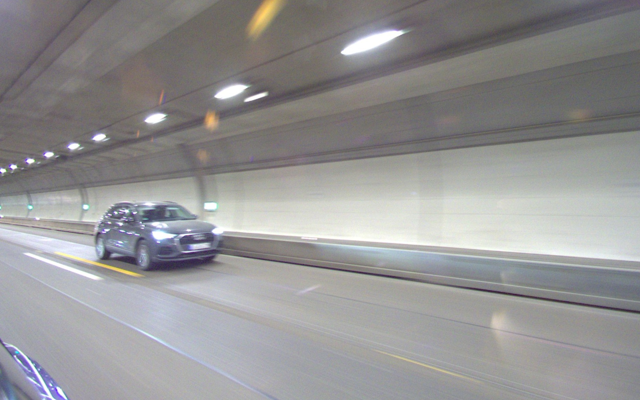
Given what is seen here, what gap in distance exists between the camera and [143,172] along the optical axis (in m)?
23.4

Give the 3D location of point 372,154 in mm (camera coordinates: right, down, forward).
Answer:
(1858, -1574, 12480)

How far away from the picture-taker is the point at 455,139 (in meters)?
10.6

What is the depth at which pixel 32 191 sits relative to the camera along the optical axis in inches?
1681

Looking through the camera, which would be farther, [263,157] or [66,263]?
[263,157]

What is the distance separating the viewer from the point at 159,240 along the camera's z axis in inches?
365

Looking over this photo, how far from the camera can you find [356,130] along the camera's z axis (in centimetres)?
1244

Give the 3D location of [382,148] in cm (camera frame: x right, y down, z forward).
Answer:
(216, -173, 1217)

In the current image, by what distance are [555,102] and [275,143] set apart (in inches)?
392

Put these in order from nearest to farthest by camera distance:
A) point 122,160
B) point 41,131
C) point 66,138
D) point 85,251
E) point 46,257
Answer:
point 46,257, point 85,251, point 41,131, point 66,138, point 122,160

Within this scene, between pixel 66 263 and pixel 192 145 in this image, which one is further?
pixel 192 145

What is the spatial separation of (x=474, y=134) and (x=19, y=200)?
2358 inches

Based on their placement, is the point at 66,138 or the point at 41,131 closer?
the point at 41,131

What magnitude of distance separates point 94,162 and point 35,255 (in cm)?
1857

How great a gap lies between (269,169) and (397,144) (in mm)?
6462

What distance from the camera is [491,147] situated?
10067mm

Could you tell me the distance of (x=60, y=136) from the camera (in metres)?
18.4

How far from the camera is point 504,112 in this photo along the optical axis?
951cm

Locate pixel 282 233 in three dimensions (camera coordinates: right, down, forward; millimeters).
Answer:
(-1651, 1434, 15366)

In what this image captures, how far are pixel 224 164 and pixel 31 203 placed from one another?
136 ft

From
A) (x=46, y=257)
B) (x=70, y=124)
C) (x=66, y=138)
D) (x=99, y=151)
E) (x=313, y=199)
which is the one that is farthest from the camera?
(x=99, y=151)

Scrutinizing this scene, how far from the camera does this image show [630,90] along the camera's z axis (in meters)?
7.91

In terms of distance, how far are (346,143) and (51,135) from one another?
16143mm
